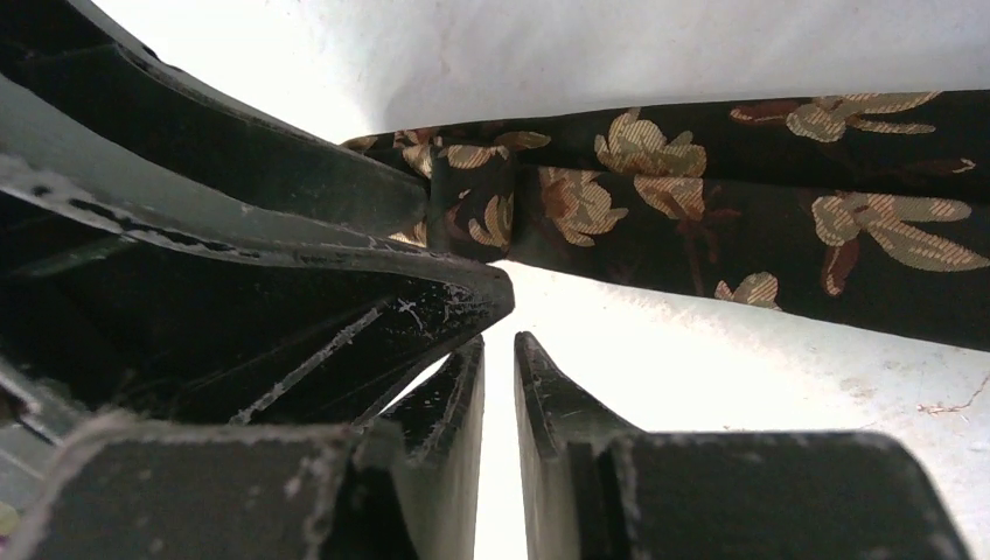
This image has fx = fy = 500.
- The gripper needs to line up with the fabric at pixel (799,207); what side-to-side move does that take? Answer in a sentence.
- It's 72 millimeters to the right.
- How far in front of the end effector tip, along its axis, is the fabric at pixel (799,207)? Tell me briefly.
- About 8 millimeters, forward only.
